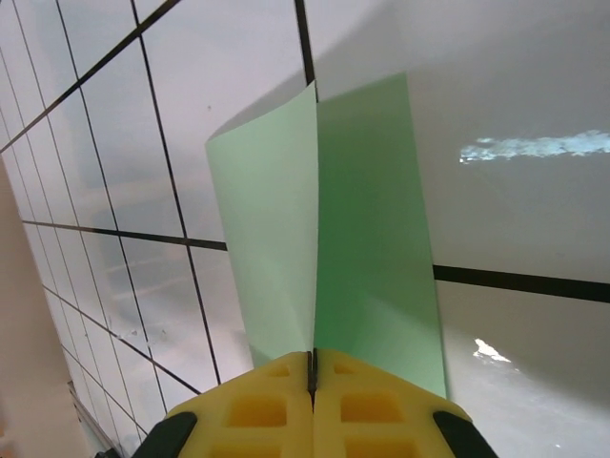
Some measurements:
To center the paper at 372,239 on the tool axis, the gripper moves 1.7 cm right and 2.3 cm up.
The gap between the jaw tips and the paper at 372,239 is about 3.9 cm.
